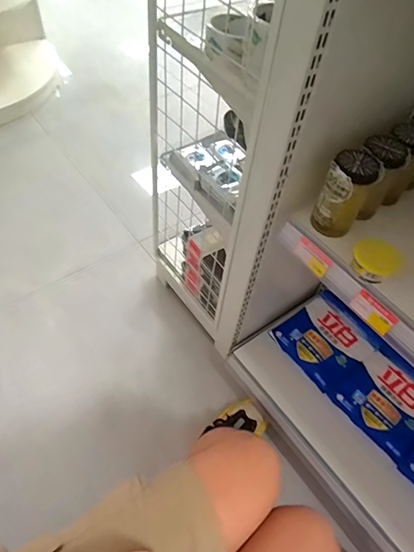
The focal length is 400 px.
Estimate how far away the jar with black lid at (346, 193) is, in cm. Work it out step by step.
Opposite edges: (367, 150), (318, 232)
Actual size ≈ 15.4 cm
Size in the image = sqrt((367 - 318)^2 + (232 - 150)^2) = 96 px
Distance from the camera = focal length * actual size / size in the image = 400 * 15.4 / 96 = 64.2 cm
